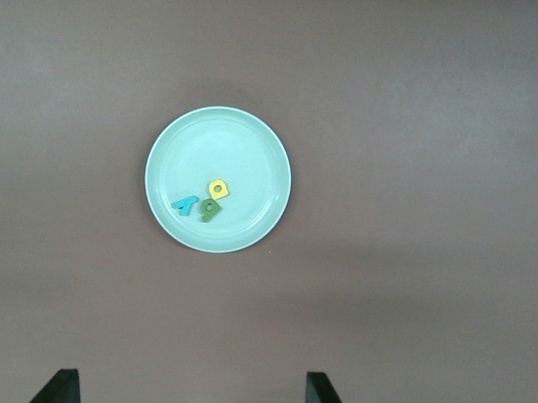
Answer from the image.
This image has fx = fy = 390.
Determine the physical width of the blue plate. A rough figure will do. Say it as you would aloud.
Twenty centimetres.
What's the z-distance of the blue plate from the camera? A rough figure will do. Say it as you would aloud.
Fifty-three centimetres.
